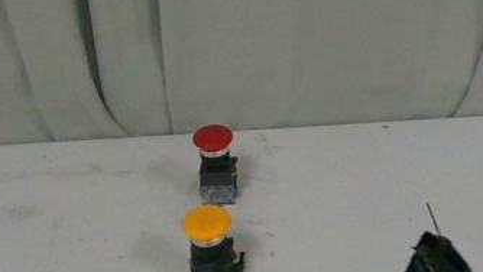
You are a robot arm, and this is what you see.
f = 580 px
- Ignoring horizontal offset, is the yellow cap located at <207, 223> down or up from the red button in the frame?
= down
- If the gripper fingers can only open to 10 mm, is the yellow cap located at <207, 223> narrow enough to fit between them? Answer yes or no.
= No.
